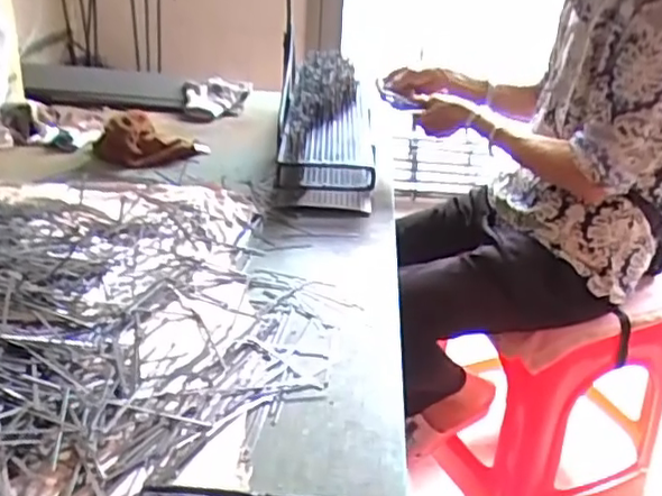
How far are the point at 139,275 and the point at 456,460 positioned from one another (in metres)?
0.724

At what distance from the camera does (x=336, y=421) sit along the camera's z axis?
66.1 cm

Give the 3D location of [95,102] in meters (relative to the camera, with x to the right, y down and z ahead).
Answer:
(-0.533, -0.329, 1.580)

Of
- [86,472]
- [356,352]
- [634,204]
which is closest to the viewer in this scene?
[86,472]

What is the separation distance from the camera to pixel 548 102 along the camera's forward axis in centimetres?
113.0

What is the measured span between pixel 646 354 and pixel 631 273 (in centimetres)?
20.8

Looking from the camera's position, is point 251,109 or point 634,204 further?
point 251,109

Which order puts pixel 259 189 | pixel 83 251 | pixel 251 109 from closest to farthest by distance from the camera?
pixel 83 251, pixel 259 189, pixel 251 109

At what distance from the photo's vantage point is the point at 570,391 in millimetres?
1177

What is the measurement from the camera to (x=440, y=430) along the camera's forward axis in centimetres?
130.2

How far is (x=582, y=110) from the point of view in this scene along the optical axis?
101.4 centimetres

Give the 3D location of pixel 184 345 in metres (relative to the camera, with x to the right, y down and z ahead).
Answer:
(-0.160, 0.106, 0.763)

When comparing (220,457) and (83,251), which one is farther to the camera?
(83,251)

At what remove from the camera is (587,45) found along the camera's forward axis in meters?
1.027

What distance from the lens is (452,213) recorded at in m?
1.318

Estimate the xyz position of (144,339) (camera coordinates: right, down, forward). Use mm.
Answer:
(-207, 101, 773)

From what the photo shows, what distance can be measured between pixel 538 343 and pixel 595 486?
33.3cm

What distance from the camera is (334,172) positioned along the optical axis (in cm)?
109.1

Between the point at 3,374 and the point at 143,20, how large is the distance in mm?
1776

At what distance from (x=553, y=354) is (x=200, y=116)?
0.921m

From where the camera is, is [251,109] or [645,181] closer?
[645,181]

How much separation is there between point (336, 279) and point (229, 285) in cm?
13.8

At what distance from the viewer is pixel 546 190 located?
1.079m
